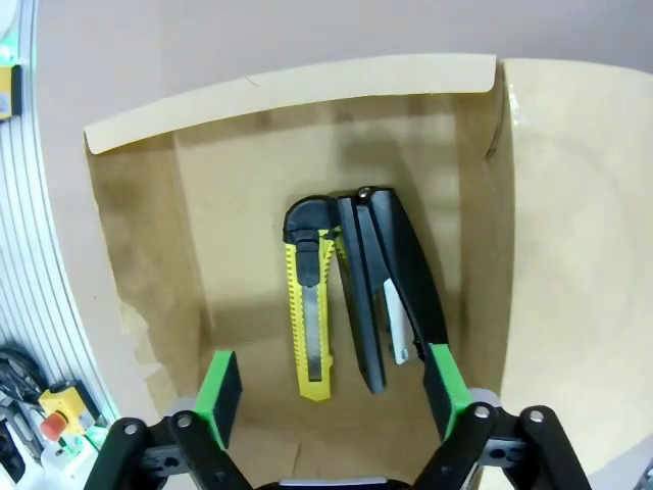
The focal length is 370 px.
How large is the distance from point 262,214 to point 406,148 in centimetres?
9.7

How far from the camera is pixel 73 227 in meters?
0.251

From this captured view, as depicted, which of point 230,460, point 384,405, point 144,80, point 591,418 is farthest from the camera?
point 384,405

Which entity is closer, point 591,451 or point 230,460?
point 230,460

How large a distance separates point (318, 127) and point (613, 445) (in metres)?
0.286

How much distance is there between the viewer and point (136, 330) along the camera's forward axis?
0.578ft

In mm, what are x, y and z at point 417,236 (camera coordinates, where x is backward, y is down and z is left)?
(-224, -10, -56)

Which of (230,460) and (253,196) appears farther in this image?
(253,196)

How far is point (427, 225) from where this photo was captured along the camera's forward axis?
221mm

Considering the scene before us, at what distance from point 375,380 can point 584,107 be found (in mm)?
203

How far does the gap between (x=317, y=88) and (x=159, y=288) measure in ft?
0.473

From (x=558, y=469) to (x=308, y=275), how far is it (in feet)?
0.588

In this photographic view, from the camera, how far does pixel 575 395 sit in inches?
6.14

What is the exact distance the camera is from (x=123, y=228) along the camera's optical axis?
17.0 centimetres

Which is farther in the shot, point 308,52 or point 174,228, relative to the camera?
point 174,228

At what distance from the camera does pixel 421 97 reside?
0.197m

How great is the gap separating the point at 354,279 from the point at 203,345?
0.118 m

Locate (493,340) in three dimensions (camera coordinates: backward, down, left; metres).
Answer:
(-0.171, 0.045, -0.084)

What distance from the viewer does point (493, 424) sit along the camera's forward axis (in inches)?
3.52

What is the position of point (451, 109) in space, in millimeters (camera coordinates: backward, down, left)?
(-197, -83, -72)

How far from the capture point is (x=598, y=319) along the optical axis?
14.2 centimetres

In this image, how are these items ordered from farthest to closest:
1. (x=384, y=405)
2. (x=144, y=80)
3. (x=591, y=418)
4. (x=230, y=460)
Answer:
(x=384, y=405)
(x=144, y=80)
(x=591, y=418)
(x=230, y=460)

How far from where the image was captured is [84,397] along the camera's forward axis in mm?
482
